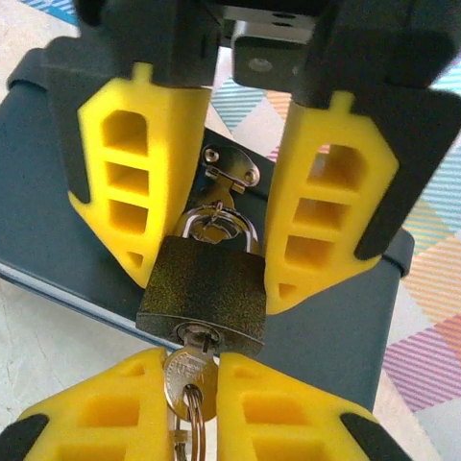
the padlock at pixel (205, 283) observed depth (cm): 9.5
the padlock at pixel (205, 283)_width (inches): 1.1
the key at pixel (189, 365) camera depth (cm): 8.8
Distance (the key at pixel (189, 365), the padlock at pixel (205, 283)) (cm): 2.0
